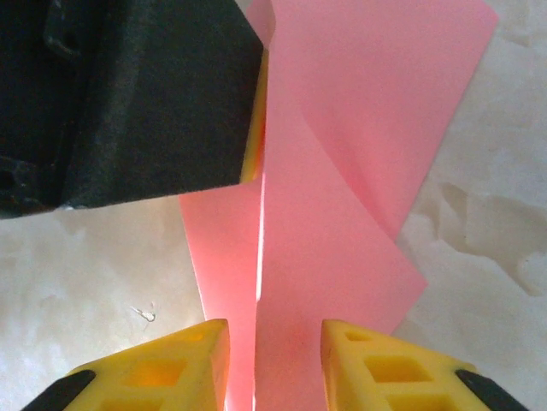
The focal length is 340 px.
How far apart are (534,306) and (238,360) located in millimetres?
102

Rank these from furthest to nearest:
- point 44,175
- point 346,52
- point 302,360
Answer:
point 346,52, point 302,360, point 44,175

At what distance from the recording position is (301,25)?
0.138 metres

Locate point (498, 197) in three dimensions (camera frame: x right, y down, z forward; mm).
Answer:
(81, -4, 119)

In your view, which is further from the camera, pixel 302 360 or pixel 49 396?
pixel 302 360

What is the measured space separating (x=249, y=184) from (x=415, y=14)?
0.098 meters

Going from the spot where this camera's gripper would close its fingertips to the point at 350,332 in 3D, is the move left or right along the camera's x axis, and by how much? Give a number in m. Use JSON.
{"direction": "right", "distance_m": 0.018}

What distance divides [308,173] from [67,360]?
0.377ft

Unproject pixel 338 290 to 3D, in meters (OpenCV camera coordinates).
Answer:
(0.022, 0.028, 0.116)

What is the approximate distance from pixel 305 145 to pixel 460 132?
0.193 feet

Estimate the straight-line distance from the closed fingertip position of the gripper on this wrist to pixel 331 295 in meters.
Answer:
0.029

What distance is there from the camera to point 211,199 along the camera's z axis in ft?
0.434

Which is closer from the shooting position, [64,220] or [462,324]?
[462,324]

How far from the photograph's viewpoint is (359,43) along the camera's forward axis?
0.136 m

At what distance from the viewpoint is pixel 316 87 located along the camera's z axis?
0.133 metres

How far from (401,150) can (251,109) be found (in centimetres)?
7.0

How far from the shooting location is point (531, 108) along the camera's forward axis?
12.5 cm

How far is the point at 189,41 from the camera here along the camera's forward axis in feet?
0.210

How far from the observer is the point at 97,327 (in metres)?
0.127

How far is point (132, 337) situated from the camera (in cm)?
12.5

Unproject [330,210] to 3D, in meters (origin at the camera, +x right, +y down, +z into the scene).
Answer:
(0.020, 0.000, 0.121)

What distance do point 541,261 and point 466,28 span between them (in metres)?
0.094

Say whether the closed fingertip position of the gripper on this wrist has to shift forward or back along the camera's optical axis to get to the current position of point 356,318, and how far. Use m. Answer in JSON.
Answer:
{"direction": "forward", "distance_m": 0.021}

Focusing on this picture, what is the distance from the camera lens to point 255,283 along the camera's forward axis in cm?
12.3

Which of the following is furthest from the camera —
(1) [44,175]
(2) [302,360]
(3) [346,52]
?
(3) [346,52]

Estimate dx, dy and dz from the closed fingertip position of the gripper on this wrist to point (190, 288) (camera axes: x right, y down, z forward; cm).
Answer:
(-3.2, -0.5, 3.3)

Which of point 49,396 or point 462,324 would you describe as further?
point 462,324
